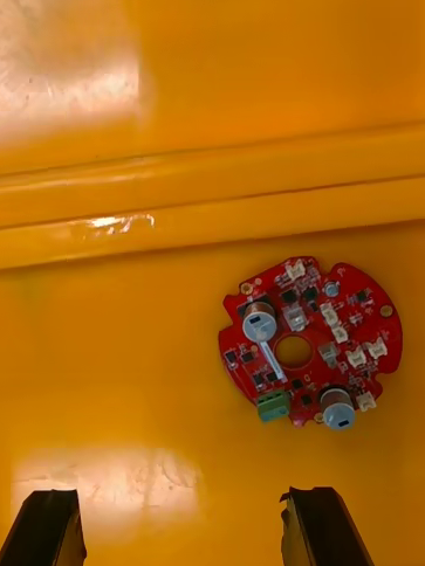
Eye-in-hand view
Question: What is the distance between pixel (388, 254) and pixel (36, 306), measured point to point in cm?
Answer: 18.4

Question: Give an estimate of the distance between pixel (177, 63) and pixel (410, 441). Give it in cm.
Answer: 23.7

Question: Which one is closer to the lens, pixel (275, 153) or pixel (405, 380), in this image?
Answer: pixel (275, 153)

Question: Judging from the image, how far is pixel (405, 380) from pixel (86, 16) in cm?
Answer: 24.4

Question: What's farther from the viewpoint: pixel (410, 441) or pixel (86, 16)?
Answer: pixel (410, 441)

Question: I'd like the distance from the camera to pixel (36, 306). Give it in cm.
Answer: 23.9

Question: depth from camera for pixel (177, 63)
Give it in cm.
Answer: 21.2

